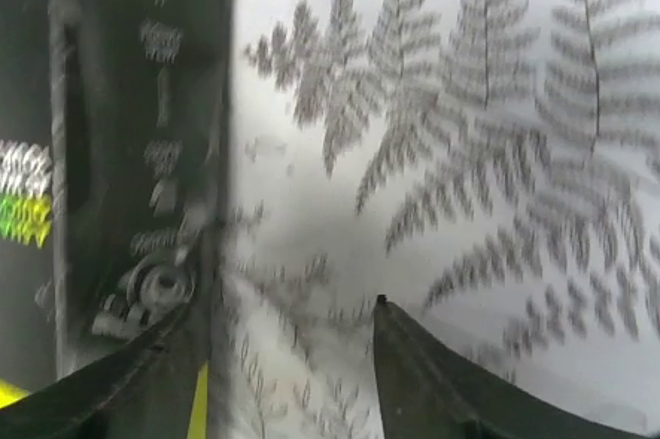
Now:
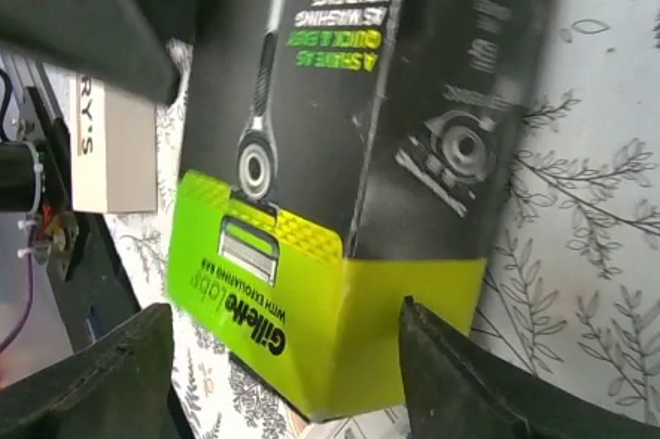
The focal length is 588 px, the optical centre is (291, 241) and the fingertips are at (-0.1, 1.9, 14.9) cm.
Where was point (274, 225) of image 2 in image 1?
out of view
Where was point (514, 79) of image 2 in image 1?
[202, 203]
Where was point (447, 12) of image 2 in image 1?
[116, 174]
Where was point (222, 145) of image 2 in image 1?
out of view
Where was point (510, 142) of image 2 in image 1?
[210, 255]
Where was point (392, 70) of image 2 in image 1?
[69, 245]
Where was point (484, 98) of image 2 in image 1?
[175, 231]
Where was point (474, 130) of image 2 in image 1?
[170, 266]
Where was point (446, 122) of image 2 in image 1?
[138, 273]
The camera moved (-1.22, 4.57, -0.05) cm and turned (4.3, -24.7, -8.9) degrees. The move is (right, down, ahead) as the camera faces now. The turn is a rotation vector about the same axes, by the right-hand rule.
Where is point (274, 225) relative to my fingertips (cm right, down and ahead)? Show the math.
Same point in image 1: out of view, so can't triangulate
Estimated depth: about 16.3 cm
Right of the camera = (x - centre x) * depth / focal length = (274 - 291) * 16.3 / 588 = -0.5 cm
Down from the camera = (y - centre y) * depth / focal length = (225 - 241) * 16.3 / 588 = -0.4 cm
Offset = (right, down, depth) - fingertips = (-0.5, -0.4, 16.3) - (-0.1, 1.9, 14.9) = (-0.4, -2.3, 1.4) cm
Between the fingers? no
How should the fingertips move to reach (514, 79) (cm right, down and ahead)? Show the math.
Same point in image 1: (202, 203)
Lens distortion: small
Without the rotation = (202, 203) rotated by (-4.3, 24.7, 8.9) degrees = (463, 254)
Disparity in y = 254 - 79 = 175 px
Pixels from centre = 254 - 241 = 13 px
Depth = (focal length * move down - pixels from centre * move ahead) / disparity = (588 * 4.57 - 13 * (-0.05)) / 175 = (2687.16 - (-0.65)) / 175 = 2687.81 / 175 = 15.4 cm
Right of the camera = (x - centre x) * depth / focal length = (514 - 291) * 15.4 / 588 = 5.8 cm
Down from the camera = (y - centre y) * depth / focal length = (79 - 241) * 15.4 / 588 = -4.2 cm
Offset = (right, down, depth) - fingertips = (5.8, -4.2, 15.4) - (-0.1, 1.9, 14.9) = (5.9, -6.1, 0.5) cm
Between the fingers? no
